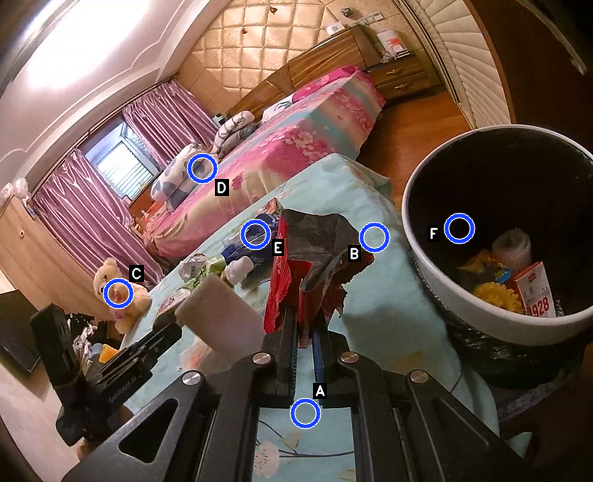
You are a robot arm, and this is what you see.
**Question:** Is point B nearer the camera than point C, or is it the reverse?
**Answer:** Point B

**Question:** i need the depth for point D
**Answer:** 1478 mm

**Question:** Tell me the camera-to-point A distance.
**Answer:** 118 mm

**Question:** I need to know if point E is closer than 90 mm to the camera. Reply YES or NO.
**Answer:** NO

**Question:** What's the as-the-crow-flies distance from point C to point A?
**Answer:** 594 mm

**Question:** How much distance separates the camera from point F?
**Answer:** 164 mm

